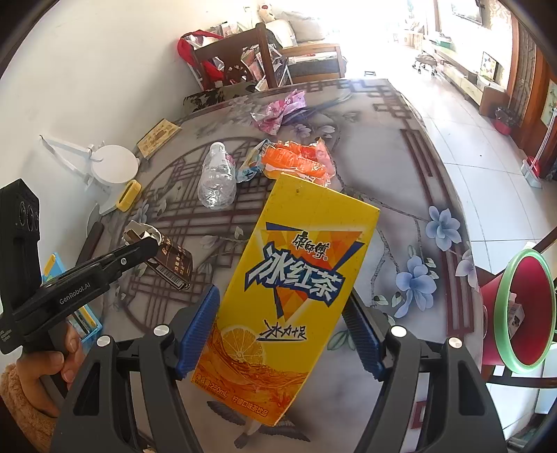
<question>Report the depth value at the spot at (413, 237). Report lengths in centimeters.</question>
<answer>23.0cm</answer>
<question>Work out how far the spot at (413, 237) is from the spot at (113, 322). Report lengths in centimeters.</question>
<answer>52.7cm</answer>
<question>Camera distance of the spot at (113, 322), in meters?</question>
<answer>0.302m</answer>
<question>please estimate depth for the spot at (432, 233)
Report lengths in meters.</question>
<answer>0.223m</answer>
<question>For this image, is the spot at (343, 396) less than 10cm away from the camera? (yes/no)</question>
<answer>No</answer>
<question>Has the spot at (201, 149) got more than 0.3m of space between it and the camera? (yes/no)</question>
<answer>Yes</answer>
